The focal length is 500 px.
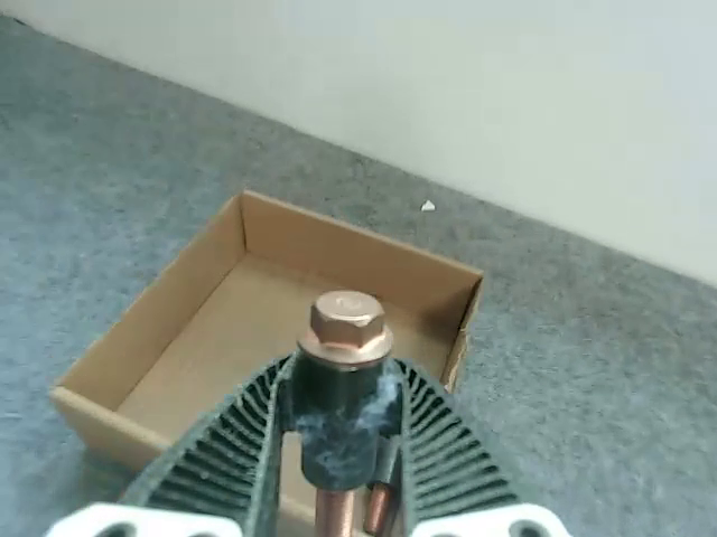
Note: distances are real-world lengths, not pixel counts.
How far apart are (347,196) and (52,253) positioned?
0.20 metres

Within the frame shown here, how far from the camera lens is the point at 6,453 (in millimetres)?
235

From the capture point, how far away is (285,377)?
0.11 meters

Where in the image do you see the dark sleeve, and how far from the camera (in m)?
(336, 418), 0.106 m

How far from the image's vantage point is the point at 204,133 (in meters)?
0.42

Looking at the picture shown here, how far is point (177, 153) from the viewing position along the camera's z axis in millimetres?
397

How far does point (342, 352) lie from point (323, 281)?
0.22m

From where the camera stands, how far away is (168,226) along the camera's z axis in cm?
34.3

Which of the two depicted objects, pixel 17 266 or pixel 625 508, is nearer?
pixel 625 508

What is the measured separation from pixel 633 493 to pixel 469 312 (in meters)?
0.12

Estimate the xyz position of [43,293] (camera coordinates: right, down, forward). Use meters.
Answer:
(-0.193, 0.015, 0.298)

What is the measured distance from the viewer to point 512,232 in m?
0.37

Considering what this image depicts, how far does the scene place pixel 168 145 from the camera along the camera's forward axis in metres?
0.40

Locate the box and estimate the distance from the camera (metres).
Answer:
(146, 323), 0.249 metres

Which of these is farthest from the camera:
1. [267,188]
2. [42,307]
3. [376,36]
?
[267,188]

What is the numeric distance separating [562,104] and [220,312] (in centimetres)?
25.0

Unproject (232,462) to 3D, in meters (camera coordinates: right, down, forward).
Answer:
(-0.024, 0.033, 0.087)

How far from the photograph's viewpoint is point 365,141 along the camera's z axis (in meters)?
0.41

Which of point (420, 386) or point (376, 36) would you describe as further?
point (376, 36)
